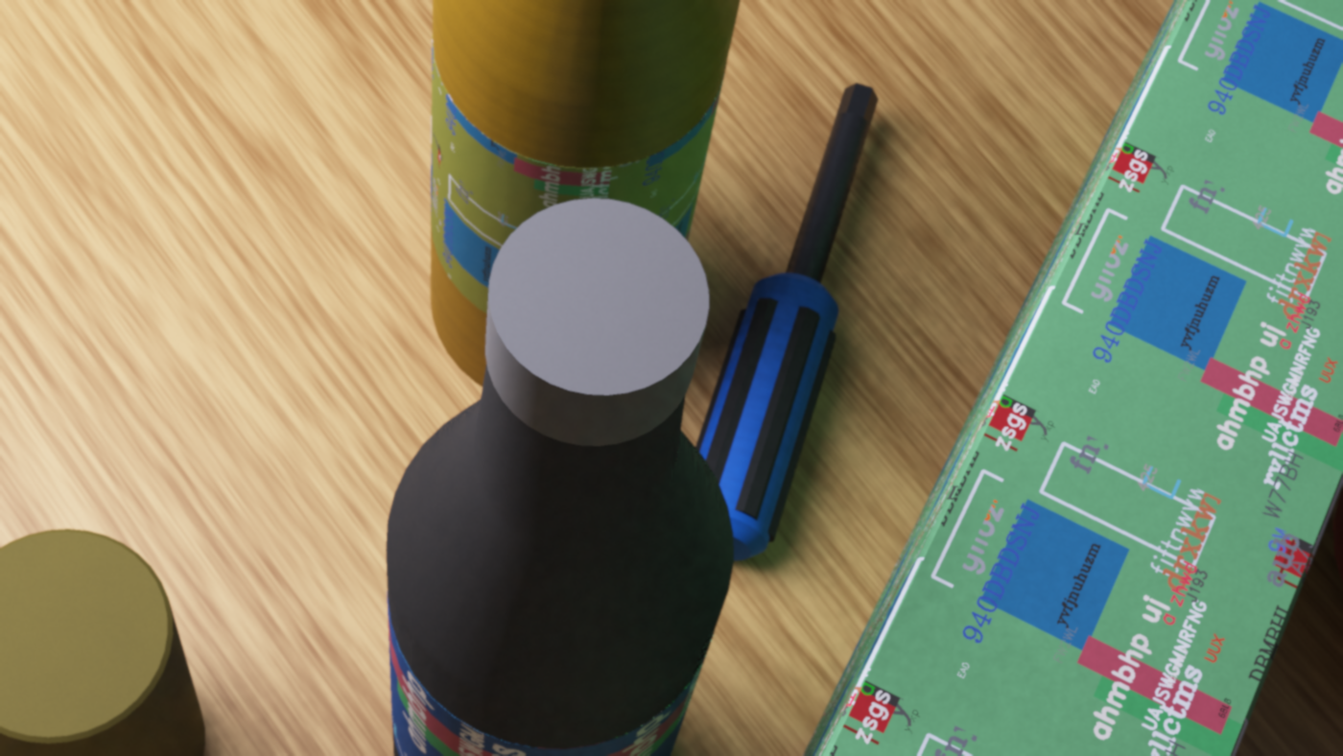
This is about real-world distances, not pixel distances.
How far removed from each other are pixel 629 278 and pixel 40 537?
0.612ft

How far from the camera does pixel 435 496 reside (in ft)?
1.217

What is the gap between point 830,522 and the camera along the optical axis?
0.551 meters

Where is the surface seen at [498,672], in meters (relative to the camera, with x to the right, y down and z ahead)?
(-0.028, 0.048, 0.377)

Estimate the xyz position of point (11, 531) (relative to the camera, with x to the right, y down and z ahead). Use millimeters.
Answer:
(-153, 35, 530)

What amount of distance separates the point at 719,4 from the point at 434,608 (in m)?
0.133

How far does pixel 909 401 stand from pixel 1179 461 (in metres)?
0.215

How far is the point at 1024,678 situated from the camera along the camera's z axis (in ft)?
1.102

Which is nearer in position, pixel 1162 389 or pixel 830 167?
pixel 1162 389

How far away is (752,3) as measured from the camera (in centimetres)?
61.3

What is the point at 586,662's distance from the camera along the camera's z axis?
374 millimetres

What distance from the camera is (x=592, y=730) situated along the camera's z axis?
0.395 metres

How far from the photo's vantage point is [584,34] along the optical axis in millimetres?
421

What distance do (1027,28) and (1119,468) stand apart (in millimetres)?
289

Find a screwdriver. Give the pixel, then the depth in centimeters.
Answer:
[783, 351], 54.4 centimeters

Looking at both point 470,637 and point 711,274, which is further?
point 711,274

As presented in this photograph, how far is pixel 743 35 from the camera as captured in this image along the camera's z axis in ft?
1.996

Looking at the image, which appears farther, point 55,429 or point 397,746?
point 55,429
